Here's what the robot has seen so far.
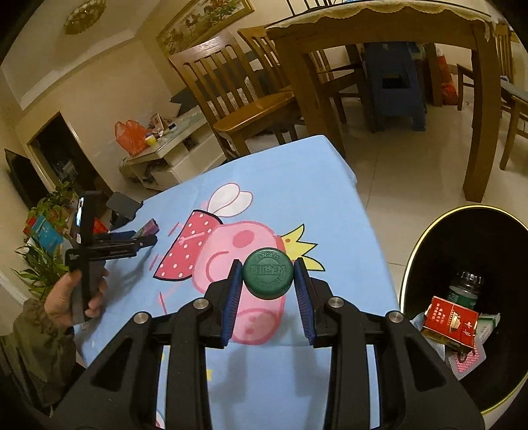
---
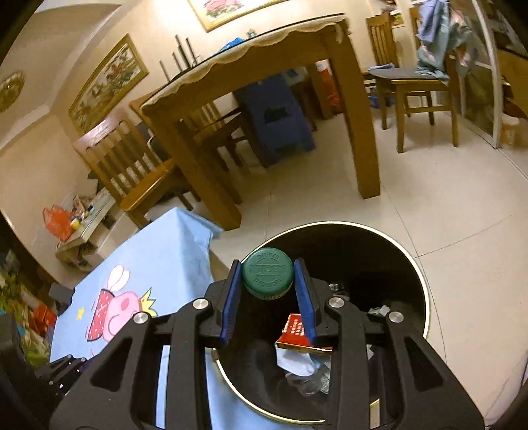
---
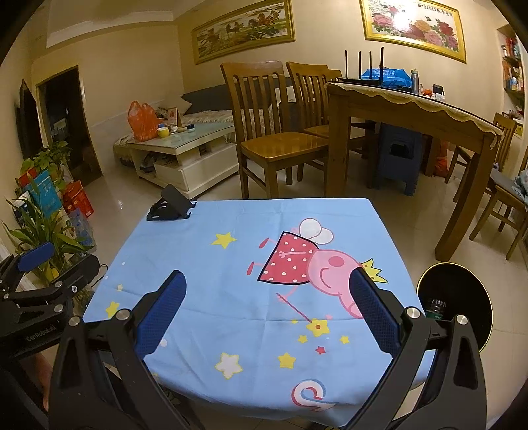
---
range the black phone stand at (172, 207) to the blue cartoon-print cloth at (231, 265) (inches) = 9.8
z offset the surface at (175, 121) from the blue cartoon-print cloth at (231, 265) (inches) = 53.3
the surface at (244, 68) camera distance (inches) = 39.4
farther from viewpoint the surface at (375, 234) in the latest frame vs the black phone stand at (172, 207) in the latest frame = black phone stand at (172, 207) in the latest frame
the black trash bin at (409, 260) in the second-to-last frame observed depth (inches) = 6.9
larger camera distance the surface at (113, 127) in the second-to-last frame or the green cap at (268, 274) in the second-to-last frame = surface at (113, 127) in the second-to-last frame
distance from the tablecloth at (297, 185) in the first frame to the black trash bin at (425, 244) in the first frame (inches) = 7.2
